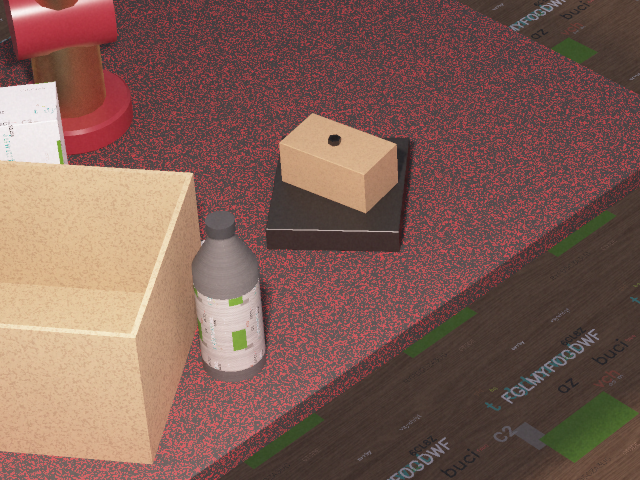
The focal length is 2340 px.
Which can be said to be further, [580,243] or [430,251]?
[580,243]

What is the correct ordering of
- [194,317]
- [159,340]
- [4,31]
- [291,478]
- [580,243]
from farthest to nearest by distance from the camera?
1. [4,31]
2. [580,243]
3. [291,478]
4. [194,317]
5. [159,340]

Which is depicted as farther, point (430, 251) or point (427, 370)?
point (427, 370)

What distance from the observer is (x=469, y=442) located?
11.467 feet

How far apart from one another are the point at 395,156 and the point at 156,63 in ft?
1.391

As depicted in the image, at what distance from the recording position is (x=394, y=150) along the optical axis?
2.608 m

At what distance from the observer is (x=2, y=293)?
2.570 m

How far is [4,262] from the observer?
8.416 ft

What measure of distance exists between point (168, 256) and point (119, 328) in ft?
0.601

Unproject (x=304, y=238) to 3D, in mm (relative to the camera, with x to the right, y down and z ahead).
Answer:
(-17, -2, 2593)

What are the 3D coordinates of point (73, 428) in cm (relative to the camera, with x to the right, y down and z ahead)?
(-24.6, 18.8, 234.3)

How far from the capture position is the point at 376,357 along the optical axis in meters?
2.479

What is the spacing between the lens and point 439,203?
8.715ft

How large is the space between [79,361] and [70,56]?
54.2cm

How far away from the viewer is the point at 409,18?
2.948 m

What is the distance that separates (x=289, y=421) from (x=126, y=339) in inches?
9.63

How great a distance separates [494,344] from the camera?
3660 mm
